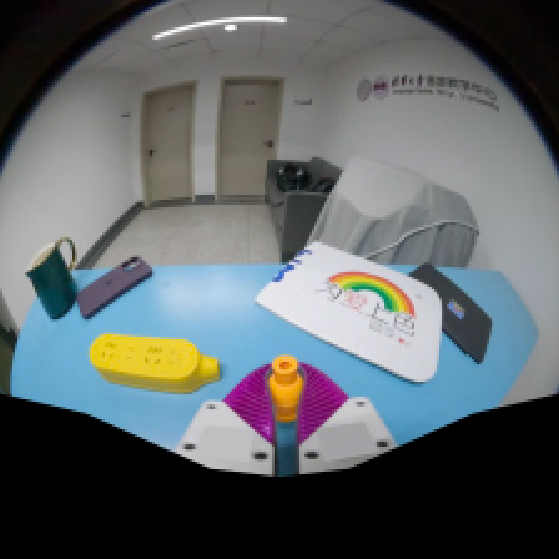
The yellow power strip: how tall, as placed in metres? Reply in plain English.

The yellow power strip stands 0.033 m high.

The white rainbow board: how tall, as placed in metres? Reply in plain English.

In this pose, the height of the white rainbow board is 0.021 m.

